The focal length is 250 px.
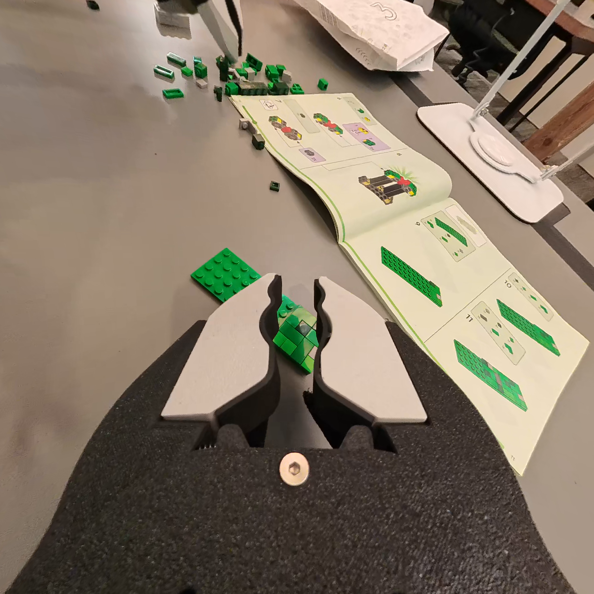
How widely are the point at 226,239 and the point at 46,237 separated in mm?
102

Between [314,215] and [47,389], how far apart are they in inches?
7.87

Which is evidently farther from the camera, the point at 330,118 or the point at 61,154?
the point at 330,118

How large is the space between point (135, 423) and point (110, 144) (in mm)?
216

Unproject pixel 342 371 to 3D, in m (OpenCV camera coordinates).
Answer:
(0.013, 0.022, 0.075)

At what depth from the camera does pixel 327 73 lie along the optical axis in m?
0.338

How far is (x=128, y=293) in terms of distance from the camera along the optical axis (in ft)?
0.476

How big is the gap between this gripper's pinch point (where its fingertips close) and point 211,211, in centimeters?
9.4

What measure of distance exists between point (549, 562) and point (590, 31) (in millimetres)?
1871

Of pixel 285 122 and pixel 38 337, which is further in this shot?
pixel 285 122

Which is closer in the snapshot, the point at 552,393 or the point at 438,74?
the point at 552,393

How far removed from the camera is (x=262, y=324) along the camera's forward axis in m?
0.092

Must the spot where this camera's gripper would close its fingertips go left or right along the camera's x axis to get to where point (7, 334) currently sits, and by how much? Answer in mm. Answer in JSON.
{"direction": "left", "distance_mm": 141}

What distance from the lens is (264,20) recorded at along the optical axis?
349 millimetres

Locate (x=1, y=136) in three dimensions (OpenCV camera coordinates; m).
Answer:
(-0.194, -0.106, 0.164)

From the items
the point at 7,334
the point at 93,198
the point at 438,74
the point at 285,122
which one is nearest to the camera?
the point at 7,334

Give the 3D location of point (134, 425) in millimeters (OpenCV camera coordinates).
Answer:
(-39, 31, 60)

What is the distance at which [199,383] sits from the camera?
70 millimetres

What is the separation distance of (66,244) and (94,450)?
0.144m

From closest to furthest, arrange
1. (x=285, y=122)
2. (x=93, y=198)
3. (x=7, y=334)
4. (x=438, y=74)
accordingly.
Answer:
(x=7, y=334) < (x=93, y=198) < (x=285, y=122) < (x=438, y=74)

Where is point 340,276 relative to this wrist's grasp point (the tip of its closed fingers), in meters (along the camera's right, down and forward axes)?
(0.034, -0.006, 0.052)

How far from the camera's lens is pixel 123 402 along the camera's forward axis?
0.065m

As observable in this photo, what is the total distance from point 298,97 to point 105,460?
357 millimetres

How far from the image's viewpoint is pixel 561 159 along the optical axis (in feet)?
8.145

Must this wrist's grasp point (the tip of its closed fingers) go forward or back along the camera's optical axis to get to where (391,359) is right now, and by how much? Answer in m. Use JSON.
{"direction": "back", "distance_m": 0.065}

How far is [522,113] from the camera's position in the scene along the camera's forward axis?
8.985 feet

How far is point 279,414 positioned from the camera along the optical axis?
141mm
